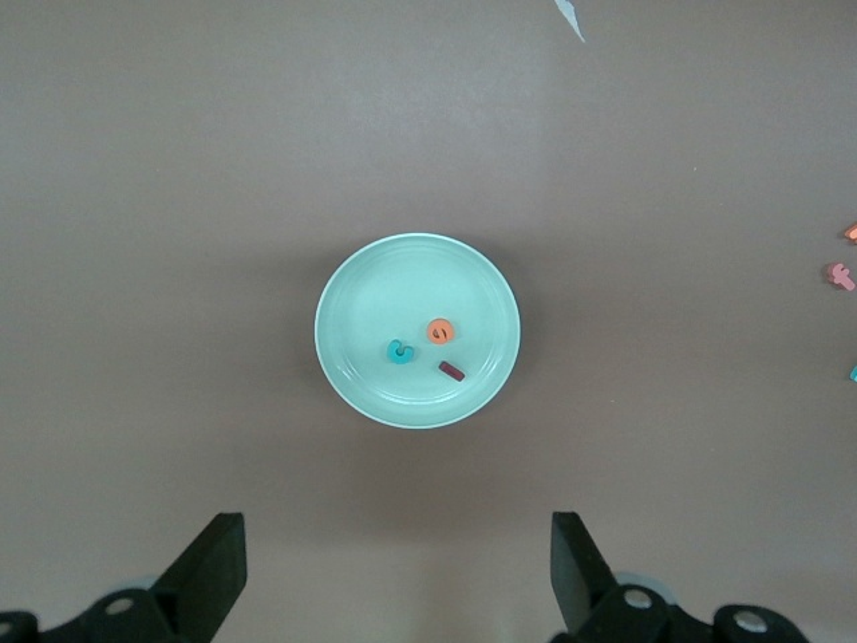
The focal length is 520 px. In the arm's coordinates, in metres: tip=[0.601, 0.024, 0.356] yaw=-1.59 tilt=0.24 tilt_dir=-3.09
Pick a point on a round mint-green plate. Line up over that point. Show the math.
Round mint-green plate: pixel (403, 281)
Spot straight below the gripper: (414, 274)
Offset right in the picture ~ -0.011 m
Offset up in the picture ~ -0.007 m
Picture right, in the arm's axes = (cos(yaw), sin(yaw)) = (cos(-1.59), sin(-1.59)) = (-0.019, -1.000)
Picture up, in the arm's axes = (-sin(yaw), cos(yaw)) = (1.000, -0.019)
Move = offset right * picture right + offset up * picture up = -0.011 * (-0.019, -1.000) + (-0.007) * (1.000, -0.019) = (-0.007, 0.011) m
Target = tip + move = (0.601, 0.024) + (-0.007, 0.011) = (0.594, 0.035) m
Distance to move = sqrt((-0.007)**2 + 0.011**2) = 0.013 m
Lined up before the move (within 0.02 m)? 0.013 < 0.02, so yes
